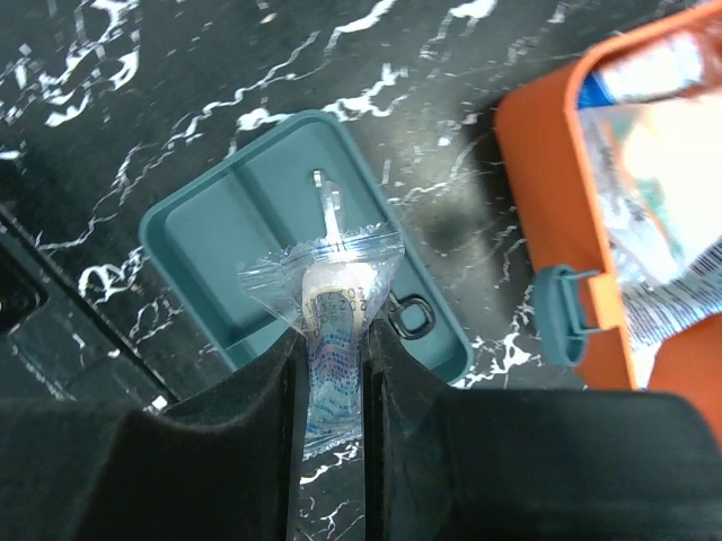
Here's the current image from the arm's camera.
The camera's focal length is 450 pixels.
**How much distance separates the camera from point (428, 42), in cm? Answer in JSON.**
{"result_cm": 28.9}

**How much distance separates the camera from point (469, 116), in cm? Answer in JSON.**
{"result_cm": 30.1}

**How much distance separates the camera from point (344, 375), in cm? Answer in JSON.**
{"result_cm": 13.4}

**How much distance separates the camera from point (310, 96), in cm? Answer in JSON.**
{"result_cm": 29.7}

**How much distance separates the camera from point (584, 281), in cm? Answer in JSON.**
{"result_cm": 20.6}

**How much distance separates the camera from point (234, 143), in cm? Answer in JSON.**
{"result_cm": 30.5}

